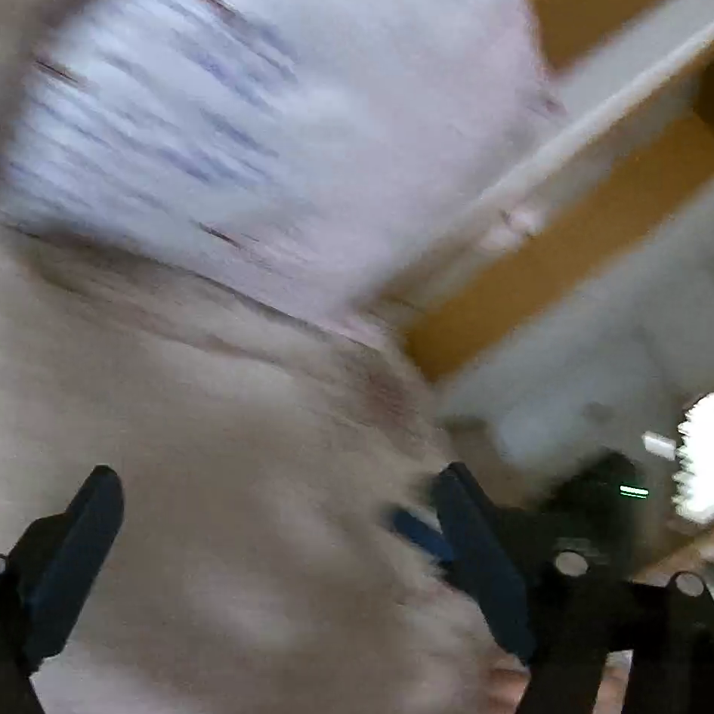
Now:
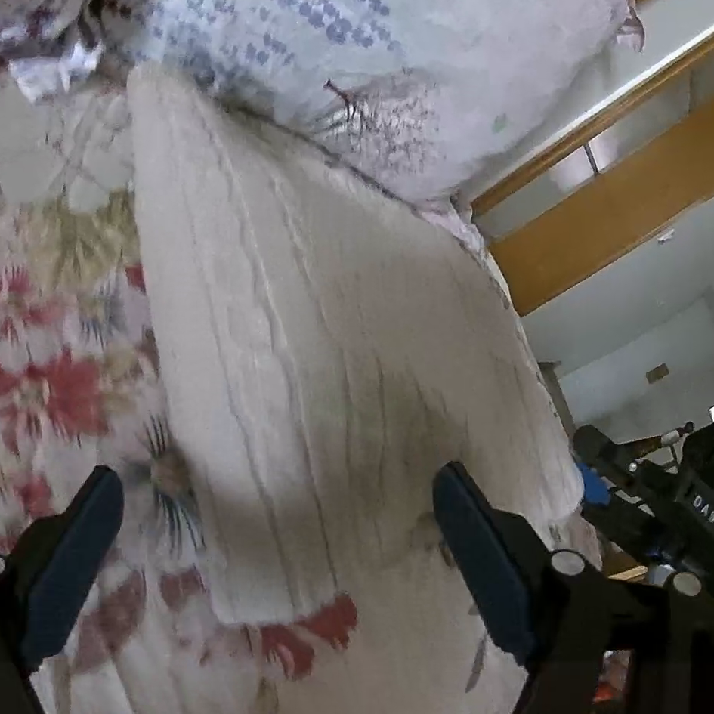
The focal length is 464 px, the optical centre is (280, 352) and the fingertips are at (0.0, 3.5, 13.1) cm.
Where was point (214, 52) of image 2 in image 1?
[88, 210]
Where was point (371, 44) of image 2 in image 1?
[250, 182]
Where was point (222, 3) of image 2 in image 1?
[91, 161]
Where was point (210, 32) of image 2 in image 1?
[82, 192]
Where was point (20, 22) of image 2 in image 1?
out of view
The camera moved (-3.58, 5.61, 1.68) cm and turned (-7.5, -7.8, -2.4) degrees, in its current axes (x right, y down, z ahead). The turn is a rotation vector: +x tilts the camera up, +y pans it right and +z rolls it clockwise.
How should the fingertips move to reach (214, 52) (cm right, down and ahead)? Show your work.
Match in image 1: (88, 210)
Lens distortion: too large to triangulate
Estimated depth ≈ 22.9 cm
Right of the camera ≈ -3.9 cm
Down from the camera ≈ -17.5 cm
From the fingertips = (right, down, depth) - fingertips = (-3.9, -17.5, 22.9) - (0.0, 3.5, 13.1) = (-3.9, -21.0, 9.8) cm
Between the fingers? no
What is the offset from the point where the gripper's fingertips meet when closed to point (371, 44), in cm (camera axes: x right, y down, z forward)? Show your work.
Match in image 1: (250, 182)
Lens distortion: too large to triangulate
Estimated depth ≈ 24.8 cm
Right of the camera ≈ 5.9 cm
Down from the camera ≈ -19.9 cm
From the fingertips = (right, down, depth) - fingertips = (5.9, -19.9, 24.8) - (0.0, 3.5, 13.1) = (5.9, -23.4, 11.7) cm
Between the fingers? no
